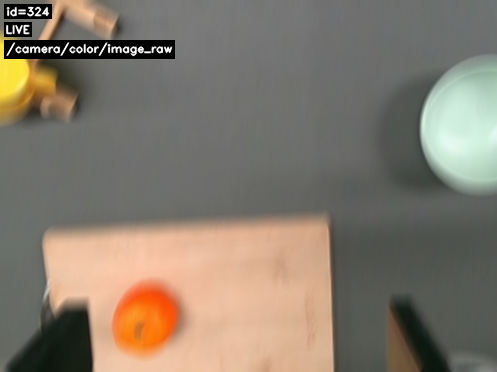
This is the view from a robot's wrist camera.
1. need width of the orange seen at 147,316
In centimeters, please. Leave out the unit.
7.0
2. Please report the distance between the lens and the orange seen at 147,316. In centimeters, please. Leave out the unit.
54.5
